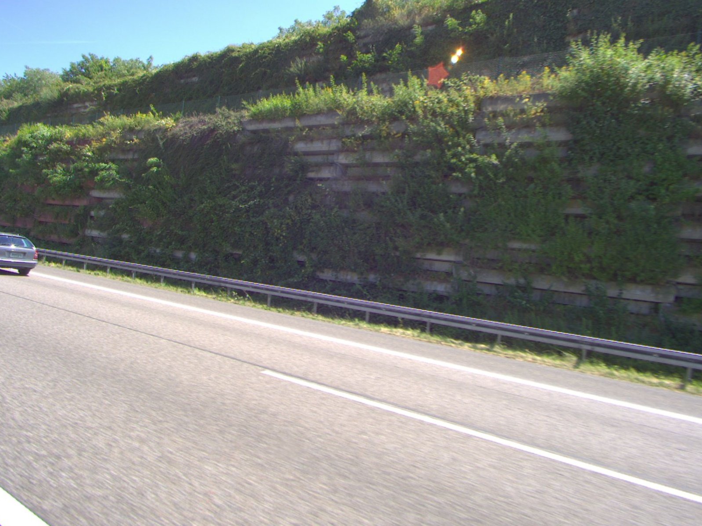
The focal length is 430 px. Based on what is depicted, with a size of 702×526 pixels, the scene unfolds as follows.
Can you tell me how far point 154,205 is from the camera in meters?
23.4

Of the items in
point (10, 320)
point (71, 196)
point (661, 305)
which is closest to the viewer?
point (10, 320)

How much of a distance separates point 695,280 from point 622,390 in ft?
20.3

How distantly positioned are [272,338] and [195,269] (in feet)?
43.9

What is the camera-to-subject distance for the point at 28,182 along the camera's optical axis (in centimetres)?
3100

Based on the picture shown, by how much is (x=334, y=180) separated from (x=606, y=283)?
10.8m

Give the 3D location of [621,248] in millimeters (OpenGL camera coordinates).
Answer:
(7946, 405, -13259)

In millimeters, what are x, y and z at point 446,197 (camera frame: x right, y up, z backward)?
(3569, 2382, -16639)

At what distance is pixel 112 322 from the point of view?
844cm

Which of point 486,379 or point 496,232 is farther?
point 496,232

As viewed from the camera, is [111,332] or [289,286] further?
[289,286]

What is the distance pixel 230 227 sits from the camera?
20217 mm

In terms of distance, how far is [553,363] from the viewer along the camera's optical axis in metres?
10.8

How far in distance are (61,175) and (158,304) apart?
22050 millimetres

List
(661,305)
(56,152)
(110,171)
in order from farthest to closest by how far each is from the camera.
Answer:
(56,152)
(110,171)
(661,305)

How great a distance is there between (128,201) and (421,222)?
17.9 m

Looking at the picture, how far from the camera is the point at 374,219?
17.6 meters

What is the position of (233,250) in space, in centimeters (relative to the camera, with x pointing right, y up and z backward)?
(-558, 58, -2020)

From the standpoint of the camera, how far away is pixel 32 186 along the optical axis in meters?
30.1

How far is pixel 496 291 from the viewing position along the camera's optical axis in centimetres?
1564

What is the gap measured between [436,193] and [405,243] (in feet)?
6.93

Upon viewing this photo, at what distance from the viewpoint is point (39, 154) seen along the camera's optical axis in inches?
1223

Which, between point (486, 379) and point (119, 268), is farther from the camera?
point (119, 268)
